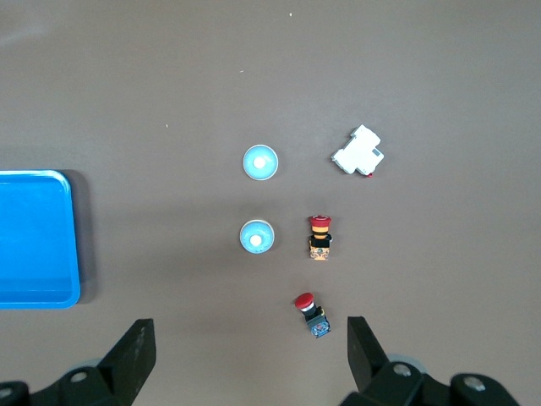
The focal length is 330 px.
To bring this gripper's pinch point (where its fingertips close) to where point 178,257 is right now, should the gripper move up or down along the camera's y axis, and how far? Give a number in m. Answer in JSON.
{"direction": "down", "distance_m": 0.043}

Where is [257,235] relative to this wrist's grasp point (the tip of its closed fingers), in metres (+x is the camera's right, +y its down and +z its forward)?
(-0.016, -0.004, 0.420)

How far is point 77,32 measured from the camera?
58.0cm

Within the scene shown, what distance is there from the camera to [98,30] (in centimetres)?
57.8

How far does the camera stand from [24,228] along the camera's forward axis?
2.062 feet

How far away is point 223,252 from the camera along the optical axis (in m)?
0.624

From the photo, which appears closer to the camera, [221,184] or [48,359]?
[221,184]

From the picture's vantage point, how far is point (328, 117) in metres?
0.584

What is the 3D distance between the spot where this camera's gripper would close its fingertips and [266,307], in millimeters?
492

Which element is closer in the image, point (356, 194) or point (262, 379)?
point (356, 194)

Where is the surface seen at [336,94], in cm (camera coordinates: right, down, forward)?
(11.4, -19.5, 57.8)

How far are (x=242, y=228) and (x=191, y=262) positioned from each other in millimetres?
120

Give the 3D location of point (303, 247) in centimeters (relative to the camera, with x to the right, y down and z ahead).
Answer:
(5.7, 8.1, 61.7)

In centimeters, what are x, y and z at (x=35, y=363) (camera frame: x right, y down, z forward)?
(-49.0, 32.8, 67.0)

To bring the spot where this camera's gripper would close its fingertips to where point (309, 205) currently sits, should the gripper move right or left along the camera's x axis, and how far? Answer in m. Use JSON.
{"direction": "right", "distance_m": 0.080}

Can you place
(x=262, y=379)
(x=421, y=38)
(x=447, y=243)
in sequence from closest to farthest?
(x=421, y=38)
(x=447, y=243)
(x=262, y=379)

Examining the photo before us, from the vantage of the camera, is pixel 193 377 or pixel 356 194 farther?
pixel 193 377

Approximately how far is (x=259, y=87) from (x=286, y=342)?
19.20 inches

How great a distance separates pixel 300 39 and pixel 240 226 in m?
0.350

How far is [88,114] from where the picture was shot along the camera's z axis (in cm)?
59.8

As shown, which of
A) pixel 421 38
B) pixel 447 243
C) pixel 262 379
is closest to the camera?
pixel 421 38

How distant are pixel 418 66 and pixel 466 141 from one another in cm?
15.9

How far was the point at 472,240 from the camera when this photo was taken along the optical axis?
0.603m

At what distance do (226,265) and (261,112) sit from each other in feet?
0.955

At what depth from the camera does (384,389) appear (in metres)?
0.095

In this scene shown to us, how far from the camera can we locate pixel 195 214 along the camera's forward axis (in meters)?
0.616

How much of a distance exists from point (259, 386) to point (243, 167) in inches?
17.36
